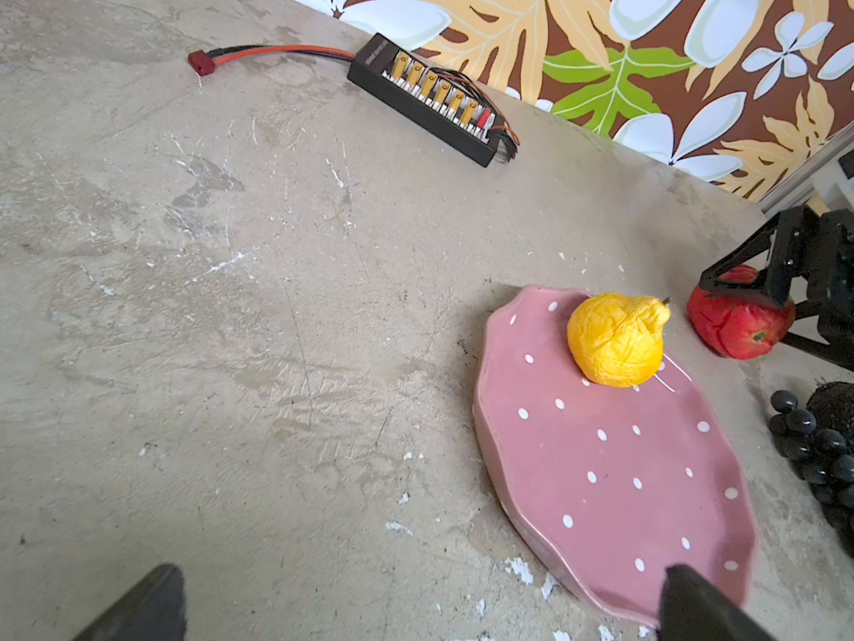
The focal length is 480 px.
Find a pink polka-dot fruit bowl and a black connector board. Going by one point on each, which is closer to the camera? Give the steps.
Pink polka-dot fruit bowl: pixel (614, 468), depth ≈ 28.1 cm
Black connector board: pixel (390, 71), depth ≈ 41.1 cm
Comparison: 28.1 < 41.1
Closer: pink polka-dot fruit bowl
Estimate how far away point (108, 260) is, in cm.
22.2
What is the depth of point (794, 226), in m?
0.340
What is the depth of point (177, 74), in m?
0.312
